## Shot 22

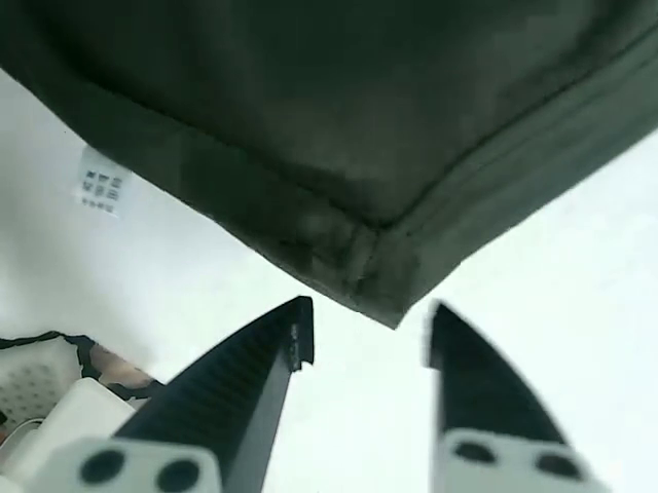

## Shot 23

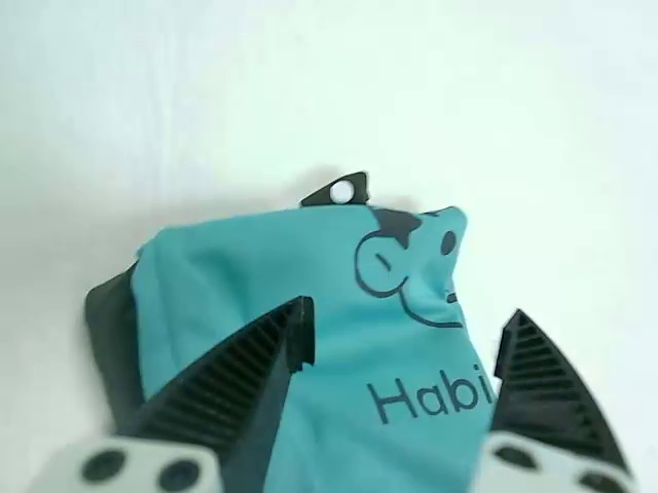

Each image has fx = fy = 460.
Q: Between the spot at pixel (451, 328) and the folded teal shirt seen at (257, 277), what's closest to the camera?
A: The folded teal shirt seen at (257, 277)
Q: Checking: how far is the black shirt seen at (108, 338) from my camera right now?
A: 198 millimetres
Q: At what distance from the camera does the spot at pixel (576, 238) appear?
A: 263 millimetres
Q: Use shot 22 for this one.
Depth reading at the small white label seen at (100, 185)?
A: 174 millimetres
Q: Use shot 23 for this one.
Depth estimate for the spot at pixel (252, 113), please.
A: 241 millimetres
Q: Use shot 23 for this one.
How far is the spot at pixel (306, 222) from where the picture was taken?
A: 196 millimetres
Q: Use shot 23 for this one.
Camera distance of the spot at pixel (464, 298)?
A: 246 millimetres
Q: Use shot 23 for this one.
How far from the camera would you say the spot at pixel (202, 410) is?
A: 89 millimetres
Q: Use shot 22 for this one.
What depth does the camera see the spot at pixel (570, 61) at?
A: 130 millimetres
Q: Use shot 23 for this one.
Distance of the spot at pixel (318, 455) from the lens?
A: 195 millimetres
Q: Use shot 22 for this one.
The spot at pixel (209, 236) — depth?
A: 178 millimetres
